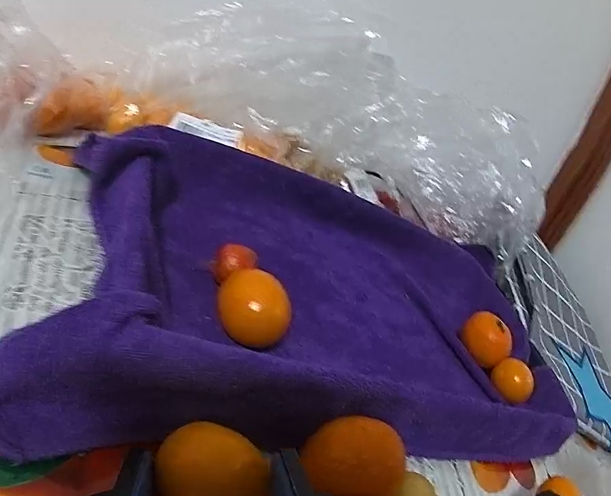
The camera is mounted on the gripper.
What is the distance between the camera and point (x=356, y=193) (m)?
About 0.393 metres.
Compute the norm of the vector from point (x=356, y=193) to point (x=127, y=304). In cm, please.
About 30.0 centimetres.
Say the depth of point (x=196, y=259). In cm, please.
About 22.3 centimetres.
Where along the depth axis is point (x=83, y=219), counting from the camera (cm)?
About 21.1 centimetres.
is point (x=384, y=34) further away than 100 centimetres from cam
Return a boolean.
False
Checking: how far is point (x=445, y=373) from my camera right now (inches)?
About 10.4 inches.
